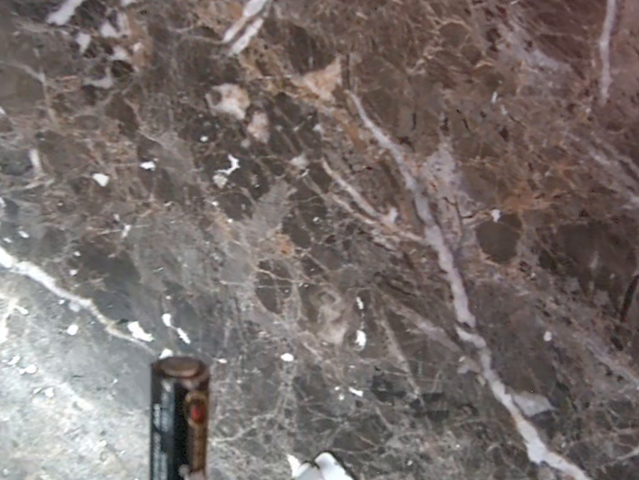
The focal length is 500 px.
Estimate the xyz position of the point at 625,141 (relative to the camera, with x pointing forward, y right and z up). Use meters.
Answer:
(0.222, 0.103, 0.033)

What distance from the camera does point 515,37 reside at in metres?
0.214

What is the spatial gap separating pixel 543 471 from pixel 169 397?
185 mm

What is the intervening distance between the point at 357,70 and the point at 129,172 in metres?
0.095

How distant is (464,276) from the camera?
214 millimetres

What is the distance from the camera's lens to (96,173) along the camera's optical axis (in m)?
0.189

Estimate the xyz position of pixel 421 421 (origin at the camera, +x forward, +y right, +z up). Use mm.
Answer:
(214, 36, -66)

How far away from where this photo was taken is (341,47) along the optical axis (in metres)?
0.204

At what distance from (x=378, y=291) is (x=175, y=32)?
12.3cm

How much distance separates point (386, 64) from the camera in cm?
20.7

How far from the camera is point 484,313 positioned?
216 mm

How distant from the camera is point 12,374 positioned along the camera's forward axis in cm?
18.5

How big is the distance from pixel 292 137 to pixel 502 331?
104 mm

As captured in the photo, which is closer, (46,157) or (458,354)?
(46,157)

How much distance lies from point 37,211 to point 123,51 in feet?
0.231

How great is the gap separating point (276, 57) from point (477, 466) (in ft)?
0.546

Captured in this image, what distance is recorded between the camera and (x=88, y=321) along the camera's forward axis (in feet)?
0.625

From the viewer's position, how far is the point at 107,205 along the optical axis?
19.0 centimetres

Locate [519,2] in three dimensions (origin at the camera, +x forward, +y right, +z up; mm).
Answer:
(214, 67, 80)

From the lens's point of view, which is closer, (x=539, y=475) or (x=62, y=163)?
(x=62, y=163)

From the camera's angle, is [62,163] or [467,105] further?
[467,105]
